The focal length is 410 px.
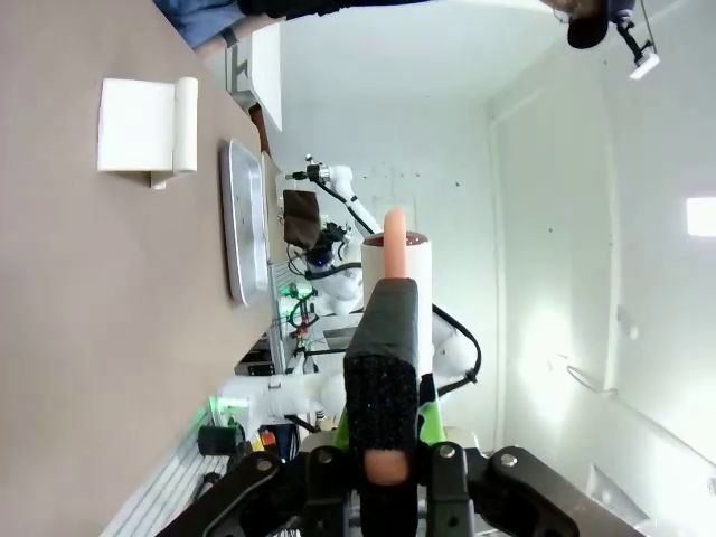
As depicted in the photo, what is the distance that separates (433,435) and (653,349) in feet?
7.844

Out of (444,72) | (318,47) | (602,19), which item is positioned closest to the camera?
(602,19)

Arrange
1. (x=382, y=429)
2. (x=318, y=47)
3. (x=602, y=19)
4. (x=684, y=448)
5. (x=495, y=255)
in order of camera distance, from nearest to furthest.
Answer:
(x=382, y=429)
(x=602, y=19)
(x=684, y=448)
(x=318, y=47)
(x=495, y=255)

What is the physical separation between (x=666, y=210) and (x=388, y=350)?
2273 millimetres

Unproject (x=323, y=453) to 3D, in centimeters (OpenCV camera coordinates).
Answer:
(-1.0, 5.1, 10.8)

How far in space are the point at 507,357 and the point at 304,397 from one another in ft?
11.066

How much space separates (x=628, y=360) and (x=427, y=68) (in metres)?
2.715

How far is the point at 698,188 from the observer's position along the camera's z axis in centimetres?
141.9

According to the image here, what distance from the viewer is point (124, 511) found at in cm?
48.7

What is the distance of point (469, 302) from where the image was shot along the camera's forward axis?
3.995m

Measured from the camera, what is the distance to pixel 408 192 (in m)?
3.929

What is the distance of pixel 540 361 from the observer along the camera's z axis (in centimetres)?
324.1

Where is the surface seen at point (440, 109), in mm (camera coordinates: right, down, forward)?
(829, -1664, 3791)

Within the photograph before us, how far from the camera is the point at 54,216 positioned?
27.1 cm

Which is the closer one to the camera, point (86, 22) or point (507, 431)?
point (86, 22)

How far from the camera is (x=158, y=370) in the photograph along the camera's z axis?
0.455m

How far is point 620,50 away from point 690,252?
1.230 metres

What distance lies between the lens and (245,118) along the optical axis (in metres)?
1.007

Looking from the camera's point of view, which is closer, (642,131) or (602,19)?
(602,19)

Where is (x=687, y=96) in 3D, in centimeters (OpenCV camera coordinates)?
(161.7, -87.2, 136.6)

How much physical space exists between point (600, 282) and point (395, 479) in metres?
2.756

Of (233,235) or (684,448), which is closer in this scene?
(233,235)

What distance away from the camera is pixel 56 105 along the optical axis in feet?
0.855
